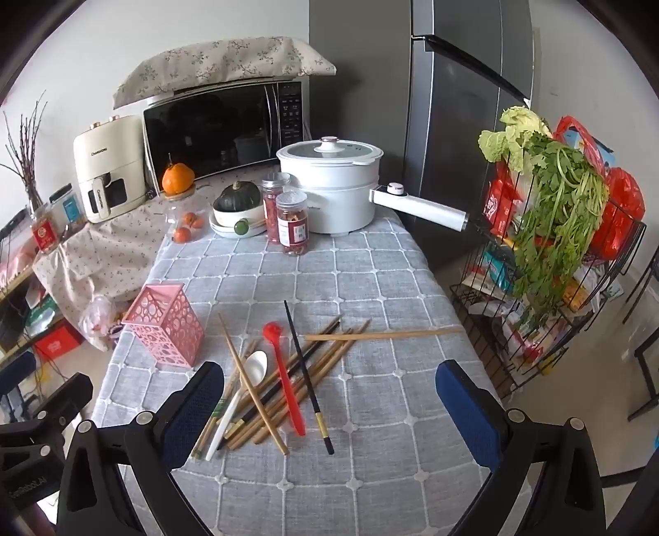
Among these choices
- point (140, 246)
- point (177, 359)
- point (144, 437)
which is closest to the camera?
point (144, 437)

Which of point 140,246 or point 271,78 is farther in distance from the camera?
point 140,246

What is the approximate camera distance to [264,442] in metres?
0.244

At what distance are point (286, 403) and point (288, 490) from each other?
0.110 meters

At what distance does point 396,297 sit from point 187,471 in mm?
401

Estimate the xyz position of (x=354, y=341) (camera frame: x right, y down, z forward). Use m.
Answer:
(0.032, 0.071, 0.353)

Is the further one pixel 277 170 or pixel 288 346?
pixel 277 170

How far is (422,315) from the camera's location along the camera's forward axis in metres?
0.385

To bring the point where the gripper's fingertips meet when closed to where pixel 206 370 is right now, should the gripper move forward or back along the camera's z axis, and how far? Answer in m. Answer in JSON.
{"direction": "back", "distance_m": 0.041}

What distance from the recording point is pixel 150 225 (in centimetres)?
59.4

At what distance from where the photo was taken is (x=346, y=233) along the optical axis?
554 mm

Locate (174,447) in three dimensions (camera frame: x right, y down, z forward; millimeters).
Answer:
(-49, 49, 57)

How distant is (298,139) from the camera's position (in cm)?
65.8

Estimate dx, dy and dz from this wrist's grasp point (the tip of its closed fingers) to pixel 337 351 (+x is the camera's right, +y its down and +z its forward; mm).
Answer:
(7, 47, 212)

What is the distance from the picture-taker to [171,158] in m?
0.493

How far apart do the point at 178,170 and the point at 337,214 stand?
0.372m

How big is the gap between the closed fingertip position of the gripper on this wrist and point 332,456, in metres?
0.176

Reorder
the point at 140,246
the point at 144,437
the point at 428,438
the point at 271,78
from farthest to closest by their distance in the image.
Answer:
the point at 140,246, the point at 271,78, the point at 428,438, the point at 144,437

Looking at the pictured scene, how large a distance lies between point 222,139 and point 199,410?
693 millimetres

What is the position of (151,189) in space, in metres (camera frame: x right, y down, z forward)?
(-0.546, -0.307, 0.583)

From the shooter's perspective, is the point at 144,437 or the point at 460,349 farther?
the point at 460,349

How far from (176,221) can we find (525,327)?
78.1cm

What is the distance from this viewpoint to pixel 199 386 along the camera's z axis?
0.079 meters

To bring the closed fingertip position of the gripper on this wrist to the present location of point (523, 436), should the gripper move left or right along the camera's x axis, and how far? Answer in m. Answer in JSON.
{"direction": "right", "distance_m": 0.057}

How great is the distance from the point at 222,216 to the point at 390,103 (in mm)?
533

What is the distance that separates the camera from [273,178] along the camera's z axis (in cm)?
44.9

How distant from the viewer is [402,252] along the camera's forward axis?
0.506 metres
